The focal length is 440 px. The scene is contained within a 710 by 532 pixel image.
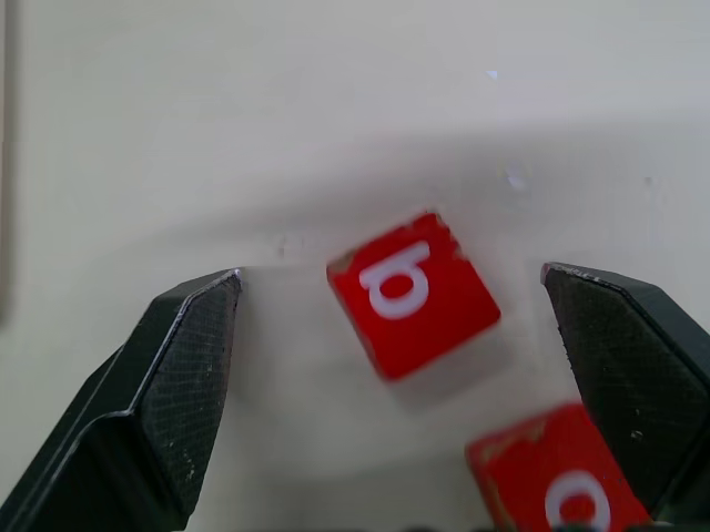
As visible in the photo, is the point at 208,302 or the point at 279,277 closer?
the point at 208,302

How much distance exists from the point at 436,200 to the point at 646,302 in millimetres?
57

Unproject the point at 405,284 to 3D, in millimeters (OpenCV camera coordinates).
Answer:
(13, 4, 100)

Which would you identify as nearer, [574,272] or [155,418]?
[155,418]

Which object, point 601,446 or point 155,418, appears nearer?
point 155,418

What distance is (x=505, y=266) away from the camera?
0.112 metres

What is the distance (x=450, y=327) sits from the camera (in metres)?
0.098

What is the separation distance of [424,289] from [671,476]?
2.12 inches

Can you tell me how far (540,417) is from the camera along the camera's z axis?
9.7cm

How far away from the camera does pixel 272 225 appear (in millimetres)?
112

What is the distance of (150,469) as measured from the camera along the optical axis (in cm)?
6.2

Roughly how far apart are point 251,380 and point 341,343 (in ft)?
0.074

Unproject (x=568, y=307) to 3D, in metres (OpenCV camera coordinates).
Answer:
(0.045, 0.009, 0.090)

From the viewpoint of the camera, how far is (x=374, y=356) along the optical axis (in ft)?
0.320

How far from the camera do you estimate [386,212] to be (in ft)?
0.372

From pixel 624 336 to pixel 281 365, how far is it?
70 mm

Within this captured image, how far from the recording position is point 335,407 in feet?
0.333

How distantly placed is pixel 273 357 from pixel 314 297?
17 millimetres

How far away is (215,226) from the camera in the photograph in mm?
111

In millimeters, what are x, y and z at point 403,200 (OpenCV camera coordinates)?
(14, -17, 115)

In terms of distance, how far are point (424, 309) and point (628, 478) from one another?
0.155 feet
